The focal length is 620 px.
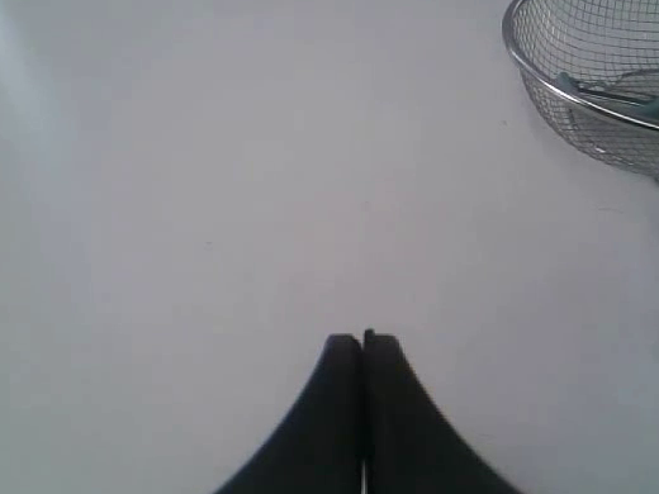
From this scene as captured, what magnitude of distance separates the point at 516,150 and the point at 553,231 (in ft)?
0.247

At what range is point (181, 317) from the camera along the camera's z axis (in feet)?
0.962

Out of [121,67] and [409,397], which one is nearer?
[409,397]

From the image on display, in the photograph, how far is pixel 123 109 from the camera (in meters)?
0.428

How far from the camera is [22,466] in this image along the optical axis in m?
0.243

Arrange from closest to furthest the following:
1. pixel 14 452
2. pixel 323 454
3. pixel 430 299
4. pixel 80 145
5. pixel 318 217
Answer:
pixel 323 454 → pixel 14 452 → pixel 430 299 → pixel 318 217 → pixel 80 145

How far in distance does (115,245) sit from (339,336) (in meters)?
0.131

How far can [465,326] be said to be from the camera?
0.936 feet

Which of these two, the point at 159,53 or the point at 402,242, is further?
the point at 159,53

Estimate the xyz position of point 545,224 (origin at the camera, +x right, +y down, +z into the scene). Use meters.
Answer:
(0.117, -0.012, 0.334)

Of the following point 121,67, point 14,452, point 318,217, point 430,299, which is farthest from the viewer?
point 121,67

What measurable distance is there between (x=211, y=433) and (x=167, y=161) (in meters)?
0.189

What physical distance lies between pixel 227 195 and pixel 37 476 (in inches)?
6.70

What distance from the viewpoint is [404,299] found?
298 mm

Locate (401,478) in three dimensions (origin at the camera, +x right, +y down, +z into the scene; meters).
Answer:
(0.008, 0.026, 0.073)

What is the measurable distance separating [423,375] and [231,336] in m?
0.087

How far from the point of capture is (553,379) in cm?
26.4

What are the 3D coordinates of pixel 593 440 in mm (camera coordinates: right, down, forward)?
(102, 75, 244)

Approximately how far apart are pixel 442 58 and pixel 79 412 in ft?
1.154

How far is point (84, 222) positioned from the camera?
13.51 inches

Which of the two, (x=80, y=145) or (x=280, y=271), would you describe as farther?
(x=80, y=145)

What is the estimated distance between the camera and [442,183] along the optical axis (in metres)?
0.362

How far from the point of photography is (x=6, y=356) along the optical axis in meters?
0.279
